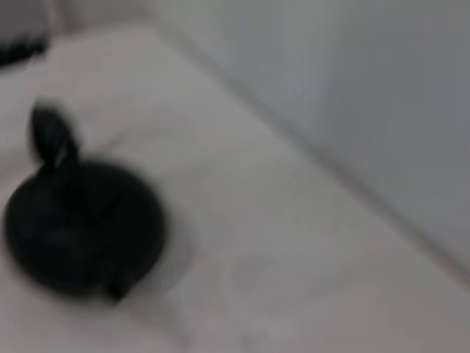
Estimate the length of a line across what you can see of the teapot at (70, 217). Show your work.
Real size: about 9.5 cm
Opposite edges: (26, 272), (112, 165)
Apparent size = sqrt((112 - 26)^2 + (272 - 165)^2) = 137 px
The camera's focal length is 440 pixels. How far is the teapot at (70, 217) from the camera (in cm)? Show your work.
Depth = focal length * real size / apparent size = 440 * 9.5 / 137 = 30.5 cm
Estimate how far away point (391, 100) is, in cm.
36.8
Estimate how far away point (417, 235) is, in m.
0.387
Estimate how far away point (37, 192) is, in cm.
31.4
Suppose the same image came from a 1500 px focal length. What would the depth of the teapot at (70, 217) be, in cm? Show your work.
Depth = focal length * real size / apparent size = 1500 * 9.5 / 137 = 104.0 cm
